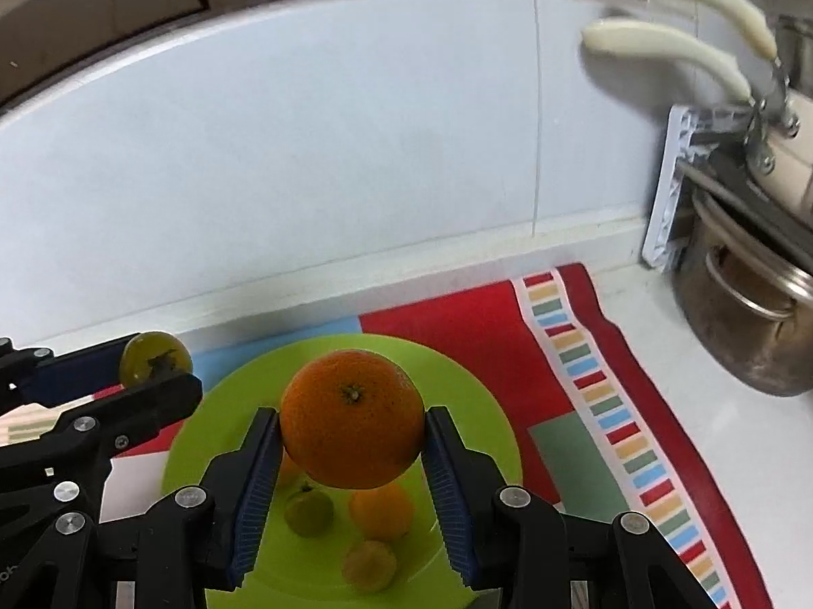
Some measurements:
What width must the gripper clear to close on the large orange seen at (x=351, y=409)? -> Approx. 3.9 cm.
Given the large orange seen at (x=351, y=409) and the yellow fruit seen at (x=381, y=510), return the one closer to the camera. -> The large orange.
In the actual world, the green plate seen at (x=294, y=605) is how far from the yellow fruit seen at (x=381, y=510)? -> Approx. 7.1 cm.
